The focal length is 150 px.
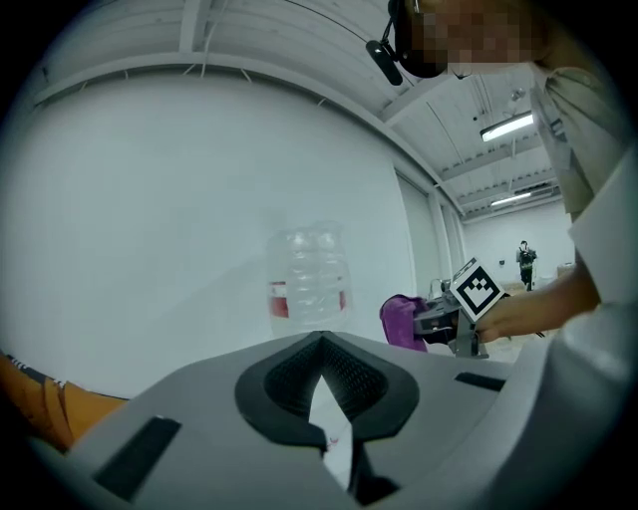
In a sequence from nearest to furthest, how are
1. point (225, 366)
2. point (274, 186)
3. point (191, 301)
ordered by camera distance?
1. point (225, 366)
2. point (191, 301)
3. point (274, 186)

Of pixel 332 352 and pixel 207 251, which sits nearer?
pixel 332 352

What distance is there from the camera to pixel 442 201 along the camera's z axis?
286.4cm

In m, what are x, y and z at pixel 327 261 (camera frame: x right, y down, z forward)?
(0.023, 0.017, 0.426)

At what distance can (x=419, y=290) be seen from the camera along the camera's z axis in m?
1.720

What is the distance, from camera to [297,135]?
0.896m

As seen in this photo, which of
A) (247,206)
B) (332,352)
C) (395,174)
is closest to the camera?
(332,352)

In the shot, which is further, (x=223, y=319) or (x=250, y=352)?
(x=223, y=319)

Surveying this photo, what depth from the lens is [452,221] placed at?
2.922 metres

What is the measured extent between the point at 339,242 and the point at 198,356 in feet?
2.342

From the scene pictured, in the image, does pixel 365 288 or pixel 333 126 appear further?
pixel 333 126

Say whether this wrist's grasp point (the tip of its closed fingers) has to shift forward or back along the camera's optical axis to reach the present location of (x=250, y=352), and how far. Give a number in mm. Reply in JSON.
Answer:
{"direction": "back", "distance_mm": 32}

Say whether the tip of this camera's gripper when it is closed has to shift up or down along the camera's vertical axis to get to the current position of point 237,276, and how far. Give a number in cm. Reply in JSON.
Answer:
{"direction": "down", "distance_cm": 3.5}

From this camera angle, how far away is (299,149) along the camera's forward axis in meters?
0.880

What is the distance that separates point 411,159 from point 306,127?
80.48 inches

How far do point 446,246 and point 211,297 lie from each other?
3.456 m

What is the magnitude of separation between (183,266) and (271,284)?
15.93 inches

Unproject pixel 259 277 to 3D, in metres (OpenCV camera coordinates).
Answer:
(-0.264, 0.097, 0.636)

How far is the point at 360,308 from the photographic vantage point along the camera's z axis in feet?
2.985

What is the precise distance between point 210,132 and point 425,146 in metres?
2.796

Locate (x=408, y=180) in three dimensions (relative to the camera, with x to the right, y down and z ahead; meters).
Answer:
(1.530, -1.294, 2.213)

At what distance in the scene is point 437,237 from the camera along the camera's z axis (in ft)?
8.286

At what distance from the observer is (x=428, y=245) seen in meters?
2.178

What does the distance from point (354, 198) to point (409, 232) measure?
843 mm

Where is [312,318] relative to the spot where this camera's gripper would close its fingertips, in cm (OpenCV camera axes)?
(-2.6, 11.5, 27.5)

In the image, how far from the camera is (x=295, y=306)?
39.0 centimetres

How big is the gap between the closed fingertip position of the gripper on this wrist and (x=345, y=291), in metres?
0.342
